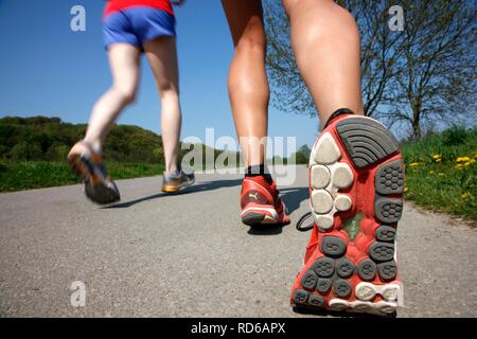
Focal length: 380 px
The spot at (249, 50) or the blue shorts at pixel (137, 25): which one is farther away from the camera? The blue shorts at pixel (137, 25)
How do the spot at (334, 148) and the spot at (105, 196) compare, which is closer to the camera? The spot at (334, 148)
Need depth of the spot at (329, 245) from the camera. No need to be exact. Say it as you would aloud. Ninety-three centimetres
